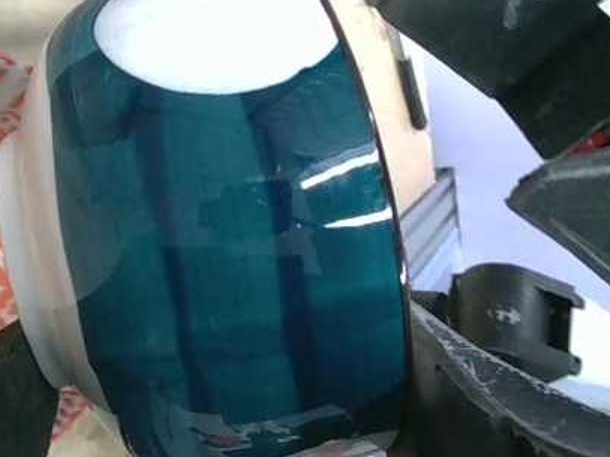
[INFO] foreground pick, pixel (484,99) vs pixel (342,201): Pixel (342,201).
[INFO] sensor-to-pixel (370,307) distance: 10 centimeters.
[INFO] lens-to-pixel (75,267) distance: 10 centimeters.
